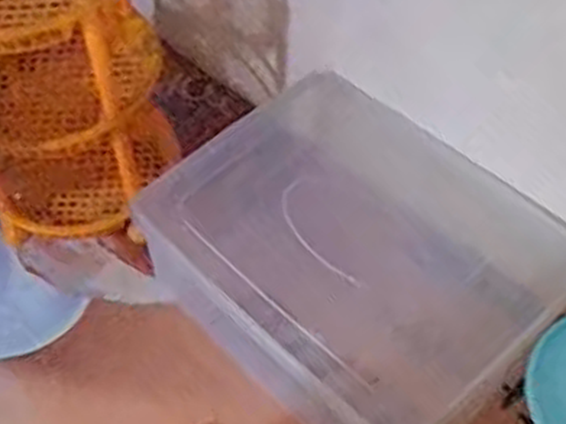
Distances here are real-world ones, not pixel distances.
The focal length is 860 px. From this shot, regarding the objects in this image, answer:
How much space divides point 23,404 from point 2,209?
0.23 m

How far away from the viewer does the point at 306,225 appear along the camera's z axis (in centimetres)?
91.6

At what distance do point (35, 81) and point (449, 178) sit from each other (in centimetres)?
45.4

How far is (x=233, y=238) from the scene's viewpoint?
0.91 m

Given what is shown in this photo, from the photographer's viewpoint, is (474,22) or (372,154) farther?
(372,154)

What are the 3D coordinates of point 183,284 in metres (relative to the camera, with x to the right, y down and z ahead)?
(-0.107, 0.077, 0.910)

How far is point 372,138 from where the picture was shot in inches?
35.31

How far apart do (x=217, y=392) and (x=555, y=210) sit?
0.38 meters

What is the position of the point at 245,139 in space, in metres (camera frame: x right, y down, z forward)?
(-0.040, -0.075, 0.885)

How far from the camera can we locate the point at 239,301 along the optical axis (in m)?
0.91

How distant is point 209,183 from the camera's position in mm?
893

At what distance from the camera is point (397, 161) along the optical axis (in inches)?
35.34

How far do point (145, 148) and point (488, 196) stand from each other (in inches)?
15.17

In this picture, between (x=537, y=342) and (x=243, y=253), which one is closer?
(x=537, y=342)

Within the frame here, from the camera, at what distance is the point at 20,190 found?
96.3cm

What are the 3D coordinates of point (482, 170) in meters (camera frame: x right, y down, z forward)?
(0.199, -0.043, 0.879)

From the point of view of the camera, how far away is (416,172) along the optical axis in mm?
897

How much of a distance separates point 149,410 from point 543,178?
1.491 feet

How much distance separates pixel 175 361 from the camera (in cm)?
89.4

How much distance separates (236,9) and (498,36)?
358 mm

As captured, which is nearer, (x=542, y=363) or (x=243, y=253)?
(x=542, y=363)
